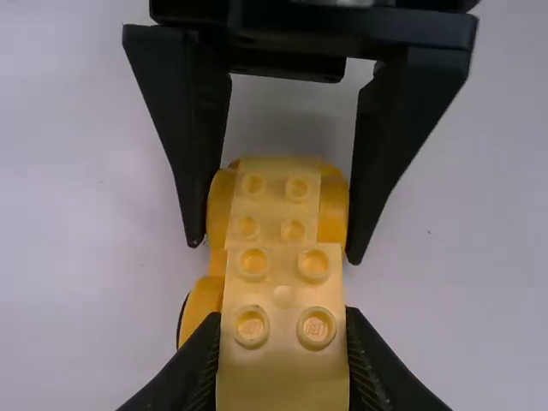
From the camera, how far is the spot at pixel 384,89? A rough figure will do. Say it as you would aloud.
eleven centimetres
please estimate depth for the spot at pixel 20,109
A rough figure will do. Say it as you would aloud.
nineteen centimetres
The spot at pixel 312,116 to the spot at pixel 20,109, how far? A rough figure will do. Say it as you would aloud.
seventeen centimetres
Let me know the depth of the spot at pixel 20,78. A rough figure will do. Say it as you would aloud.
twenty centimetres
